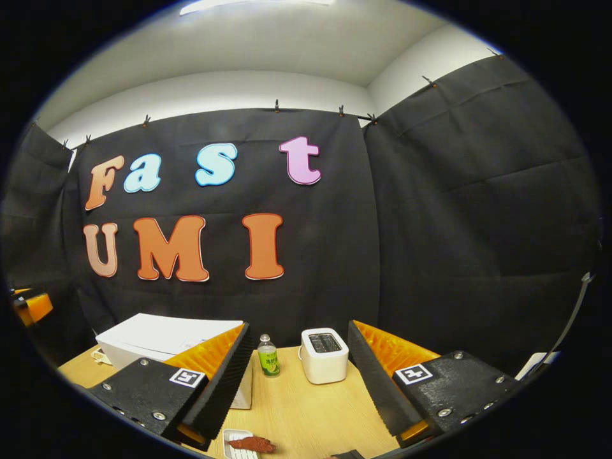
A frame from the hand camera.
Question: Distance, point 146,199 to the small green-labelled bottle @ 268,356?
Answer: 87.8 centimeters

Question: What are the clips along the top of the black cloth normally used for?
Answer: Clips like these are normally used to hold fabric or other things in place.

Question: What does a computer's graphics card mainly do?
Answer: It mainly produces the images that are shown on the screen.

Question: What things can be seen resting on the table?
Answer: White box, small bottle, white toaster-like object, small white dish, reddish-brown item

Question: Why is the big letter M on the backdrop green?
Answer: The letter M isn't green; it is orange.

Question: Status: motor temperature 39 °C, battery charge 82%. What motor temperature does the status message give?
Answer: The status message gives a motor temperature of 39 °C.

